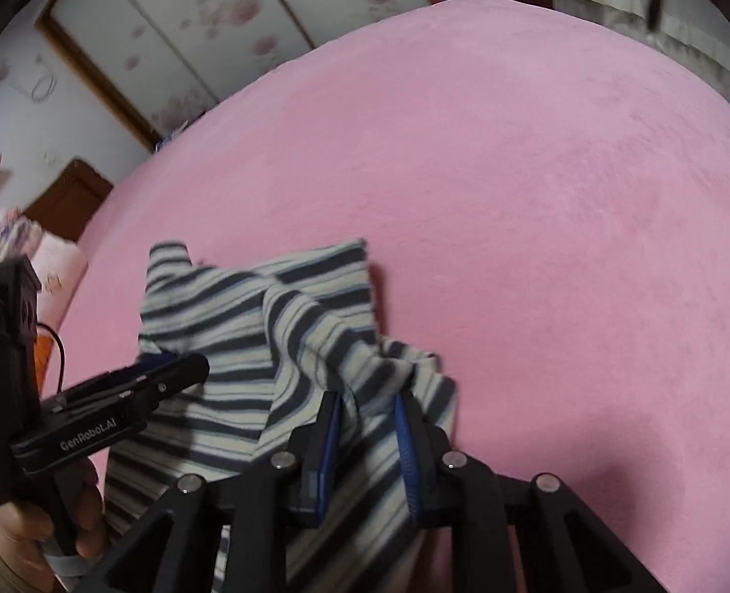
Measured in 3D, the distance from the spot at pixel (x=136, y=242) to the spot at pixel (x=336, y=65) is 517 mm.
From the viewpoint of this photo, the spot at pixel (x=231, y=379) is 147 mm away.
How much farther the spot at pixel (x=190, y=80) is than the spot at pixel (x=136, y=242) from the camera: 941 mm.
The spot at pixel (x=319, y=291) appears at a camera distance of 143 mm.
